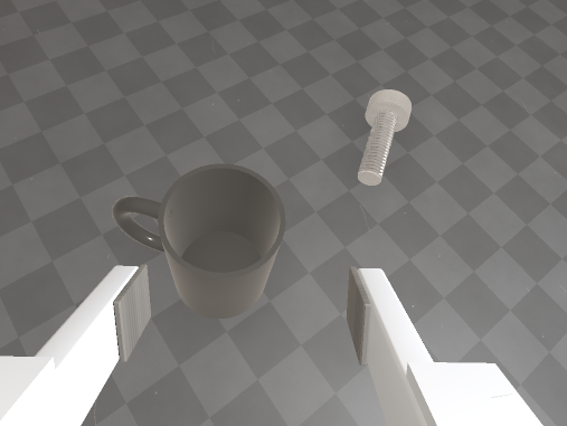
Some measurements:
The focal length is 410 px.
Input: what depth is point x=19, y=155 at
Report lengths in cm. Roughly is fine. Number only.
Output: 31
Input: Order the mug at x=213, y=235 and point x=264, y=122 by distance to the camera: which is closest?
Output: mug at x=213, y=235
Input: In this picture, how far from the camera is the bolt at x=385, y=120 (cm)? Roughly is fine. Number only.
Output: 35
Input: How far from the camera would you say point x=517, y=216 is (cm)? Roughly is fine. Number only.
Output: 36
